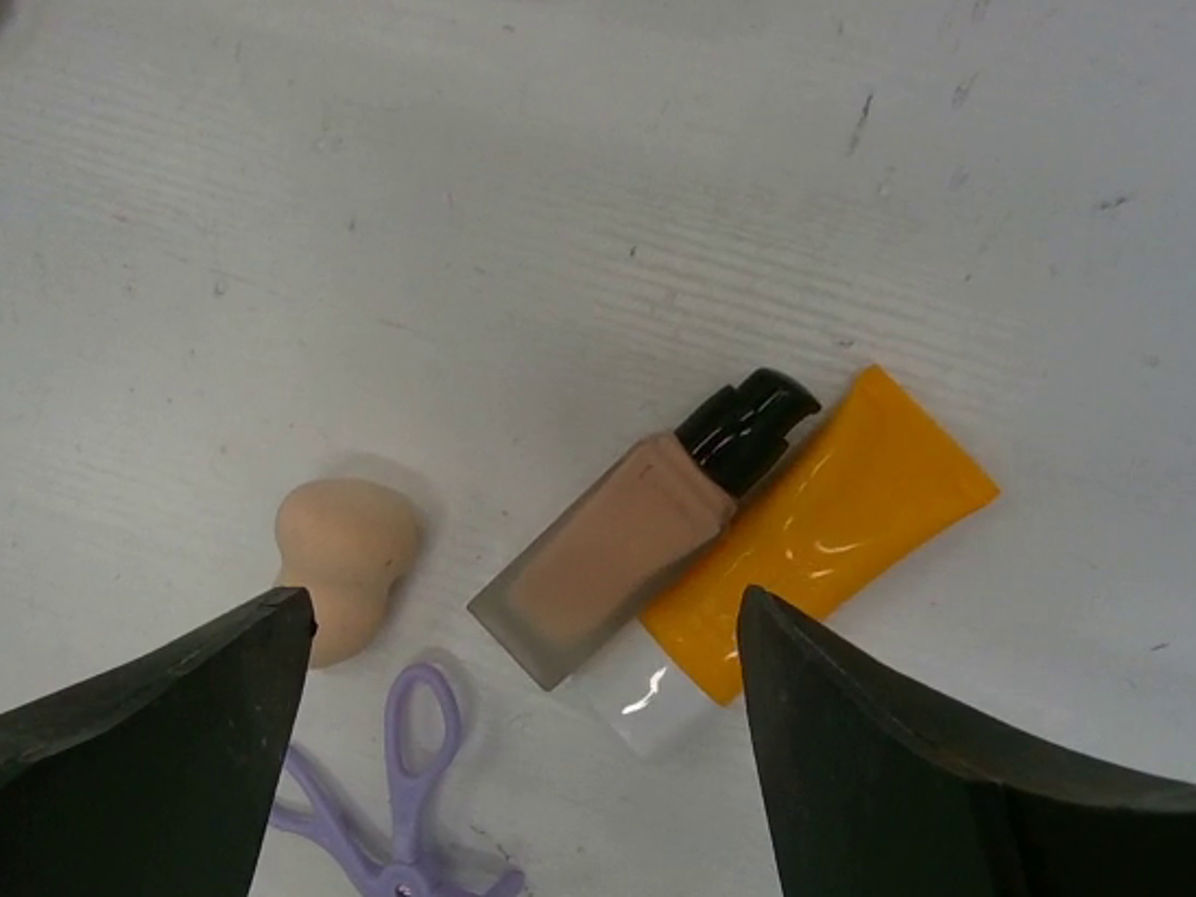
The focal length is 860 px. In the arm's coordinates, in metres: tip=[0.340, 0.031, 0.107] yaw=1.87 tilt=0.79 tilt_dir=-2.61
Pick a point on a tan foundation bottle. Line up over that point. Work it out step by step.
Tan foundation bottle: pixel (662, 505)
Going straight down, the gripper lands at: (595, 546)
Error right in the picture ≈ 0.016 m
Error up in the picture ≈ 0.011 m
Picture right, in the arm's axes = (cos(yaw), sin(yaw)) = (cos(1.87), sin(1.87)) = (-0.295, 0.956)
Picture up, in the arm's axes = (-sin(yaw), cos(yaw)) = (-0.956, -0.295)
Move = error right · picture right + error up · picture up = 0.016 · (-0.295, 0.956) + 0.011 · (-0.956, -0.295) = (-0.015, 0.012) m
New position = tip + move = (0.340, 0.031) + (-0.015, 0.012) = (0.325, 0.043) m
Length of the move = √((-0.015)² + 0.012²) = 0.019 m
Lined up already (within 0.02 m)? 0.019 < 0.02, so yes
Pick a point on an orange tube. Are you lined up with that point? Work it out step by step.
Orange tube: pixel (880, 479)
Going straight down, the gripper lands at: (595, 546)
Error right in the picture ≈ 0.068 m
Error up in the picture ≈ 0.018 m
Picture right, in the arm's axes = (cos(yaw), sin(yaw)) = (cos(1.87), sin(1.87)) = (-0.295, 0.956)
Picture up, in the arm's axes = (-sin(yaw), cos(yaw)) = (-0.956, -0.295)
Move = error right · picture right + error up · picture up = 0.068 · (-0.295, 0.956) + 0.018 · (-0.956, -0.295) = (-0.037, 0.060) m
New position = tip + move = (0.340, 0.031) + (-0.037, 0.060) = (0.303, 0.091) m
Length of the move = √((-0.037)² + 0.060²) = 0.070 m
Lined up (within 0.02 m)? 0.070 ≥ 0.02, so no
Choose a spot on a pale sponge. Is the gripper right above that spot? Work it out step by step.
Pale sponge: pixel (348, 531)
Going straight down, the gripper lands at: (595, 546)
Error right in the picture ≈ -0.066 m
Error up in the picture ≈ 0.001 m
Picture right, in the arm's axes = (cos(yaw), sin(yaw)) = (cos(1.87), sin(1.87)) = (-0.295, 0.956)
Picture up, in the arm's axes = (-sin(yaw), cos(yaw)) = (-0.956, -0.295)
Move = error right · picture right + error up · picture up = -0.066 · (-0.295, 0.956) + 0.001 · (-0.956, -0.295) = (0.019, -0.063) m
New position = tip + move = (0.340, 0.031) + (0.019, -0.063) = (0.359, -0.032) m
Length of the move = √(0.019² + (-0.063)²) = 0.066 m
Lined up (within 0.02 m)? 0.066 ≥ 0.02, so no
